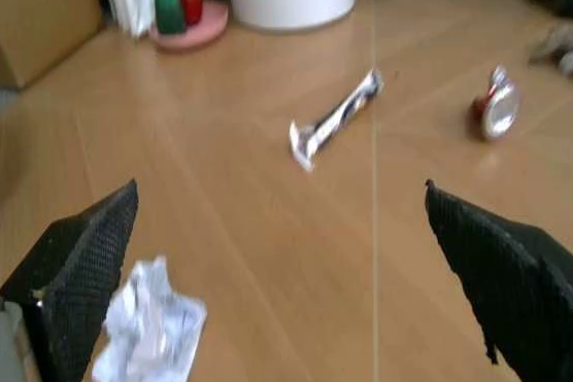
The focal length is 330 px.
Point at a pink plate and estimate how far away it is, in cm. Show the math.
Location: (210, 27)
Edges: (157, 45), (227, 10)
Size in pixels = sqrt((227 - 157)^2 + (45 - 10)^2) = 78 px
Physical size ≈ 21.9 cm
Distance from the camera = focal length * physical size / size in pixels = 330 * 21.9 / 78 = 92.7 cm
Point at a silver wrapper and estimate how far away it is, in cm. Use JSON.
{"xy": [306, 139], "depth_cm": 55.7}
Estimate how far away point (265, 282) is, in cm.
40.3
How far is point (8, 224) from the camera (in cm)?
51.5
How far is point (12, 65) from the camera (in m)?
0.789
